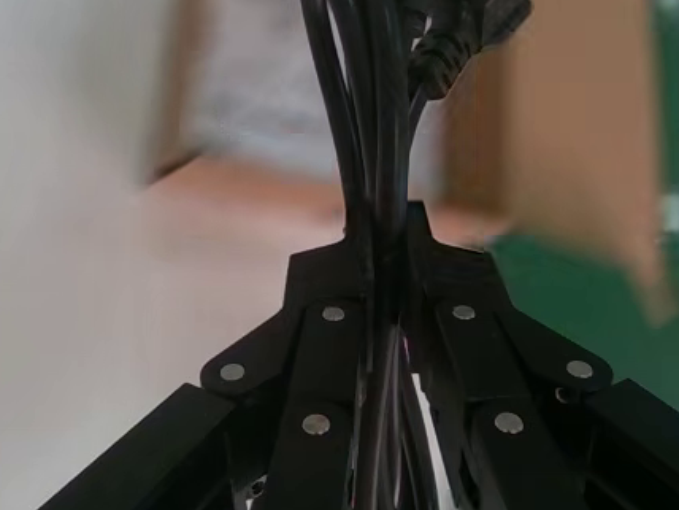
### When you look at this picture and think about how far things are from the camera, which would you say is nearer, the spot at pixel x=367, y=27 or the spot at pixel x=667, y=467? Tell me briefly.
The spot at pixel x=667, y=467 is the nearer one.

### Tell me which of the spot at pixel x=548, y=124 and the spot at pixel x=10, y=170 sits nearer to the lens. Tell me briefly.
I'd say the spot at pixel x=10, y=170.

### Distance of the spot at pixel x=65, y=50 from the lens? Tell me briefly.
0.282 m or so.

